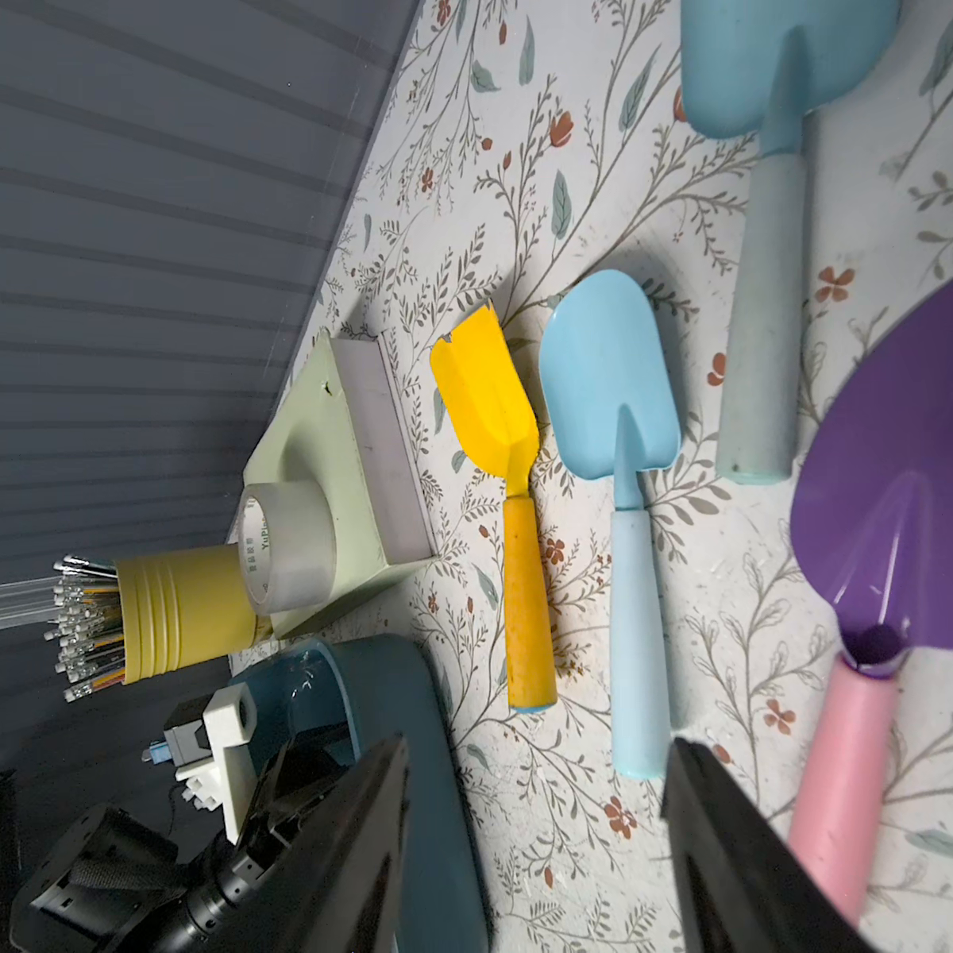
Would a leftward swipe starting at the yellow shovel at (488, 408), as seen by the camera, head toward the purple shovel at (949, 481)?
Answer:
no
With equal real widths, which would appear narrower in the image: the light blue shovel at (604, 379) or the purple shovel at (949, 481)?
Answer:
the light blue shovel
If a sideways scanning beam hits the purple shovel at (949, 481) after the light blue shovel at (604, 379), is it travelling toward the left or right?
Answer:
right
